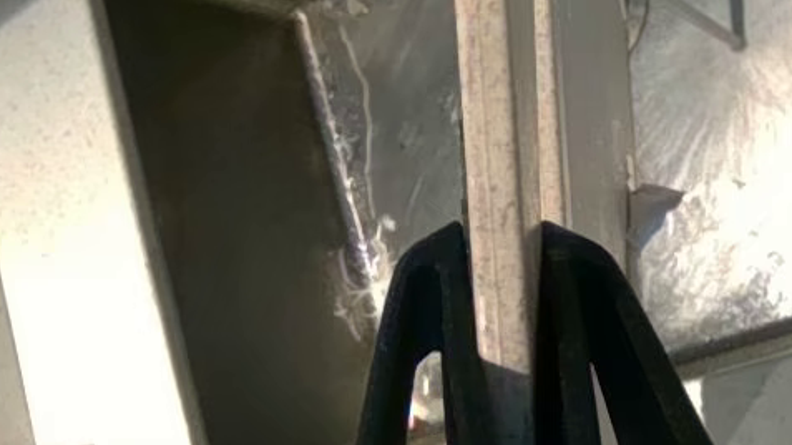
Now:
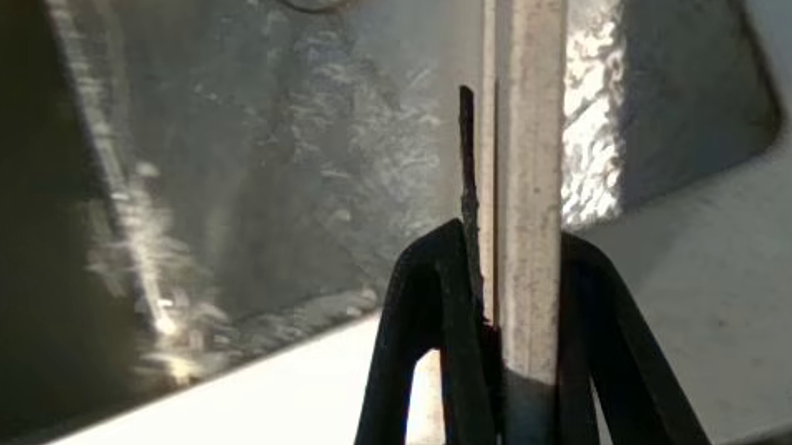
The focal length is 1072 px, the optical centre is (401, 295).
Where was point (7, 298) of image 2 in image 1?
[266, 338]
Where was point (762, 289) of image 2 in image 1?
out of view
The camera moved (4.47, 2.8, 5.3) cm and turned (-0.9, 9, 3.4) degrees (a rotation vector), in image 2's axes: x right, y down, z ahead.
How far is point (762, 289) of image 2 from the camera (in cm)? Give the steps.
Match in image 1: out of view, so can't triangulate
Depth by eye ≈ 39.5 cm
